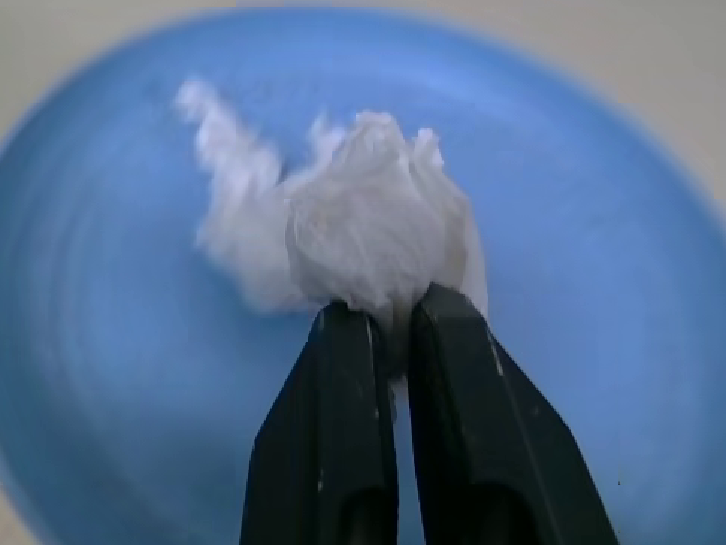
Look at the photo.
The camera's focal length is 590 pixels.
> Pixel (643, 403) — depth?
about 16.1 centimeters
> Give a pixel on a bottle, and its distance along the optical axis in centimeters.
The camera can't see the bottle from here.
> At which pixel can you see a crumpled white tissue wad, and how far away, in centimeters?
(369, 224), 9.0 centimeters
